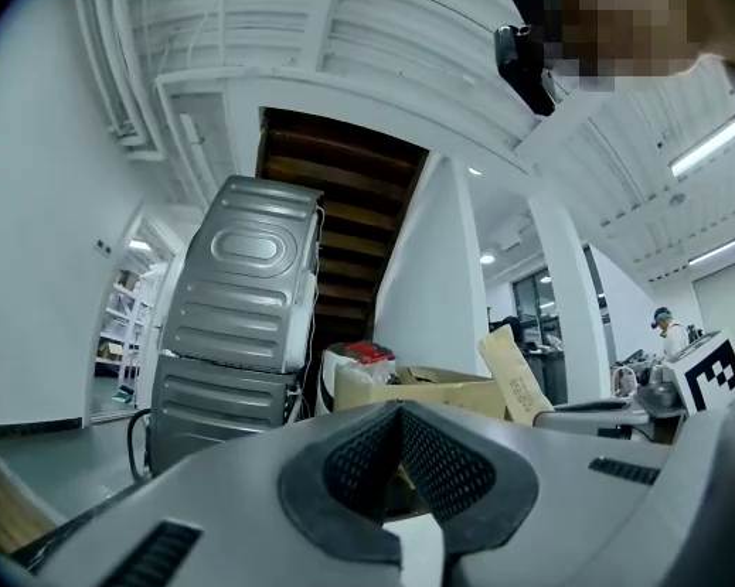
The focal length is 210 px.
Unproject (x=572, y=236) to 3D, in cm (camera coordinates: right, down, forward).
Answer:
(158.5, -46.8, 120.0)

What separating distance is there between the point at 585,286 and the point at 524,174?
101.0 centimetres

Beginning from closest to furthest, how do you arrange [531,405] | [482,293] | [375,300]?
[531,405] < [482,293] < [375,300]

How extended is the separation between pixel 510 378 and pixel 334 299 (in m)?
2.278

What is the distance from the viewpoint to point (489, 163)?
1339 mm

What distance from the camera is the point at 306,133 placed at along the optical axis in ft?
4.572

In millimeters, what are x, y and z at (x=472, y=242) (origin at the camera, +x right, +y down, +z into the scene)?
(604, -304, 1136)

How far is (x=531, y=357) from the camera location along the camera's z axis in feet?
3.515

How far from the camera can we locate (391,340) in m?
2.069

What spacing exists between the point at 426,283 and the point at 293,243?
98.9cm

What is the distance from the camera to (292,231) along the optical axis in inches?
36.06

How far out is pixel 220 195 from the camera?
0.870 metres

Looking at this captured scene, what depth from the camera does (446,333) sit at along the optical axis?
45.93 inches

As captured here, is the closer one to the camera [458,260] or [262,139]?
[458,260]

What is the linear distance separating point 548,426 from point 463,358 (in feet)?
3.079

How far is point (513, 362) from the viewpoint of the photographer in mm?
172

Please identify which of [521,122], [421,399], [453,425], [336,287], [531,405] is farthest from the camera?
[336,287]

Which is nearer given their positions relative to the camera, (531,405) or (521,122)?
(531,405)

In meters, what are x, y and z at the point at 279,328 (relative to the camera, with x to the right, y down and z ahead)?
(-0.329, 0.130, 0.778)

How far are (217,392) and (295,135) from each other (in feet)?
5.490

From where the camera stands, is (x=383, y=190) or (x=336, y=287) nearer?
(x=383, y=190)

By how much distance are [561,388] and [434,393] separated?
4.437ft

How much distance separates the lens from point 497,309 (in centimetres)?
645.3
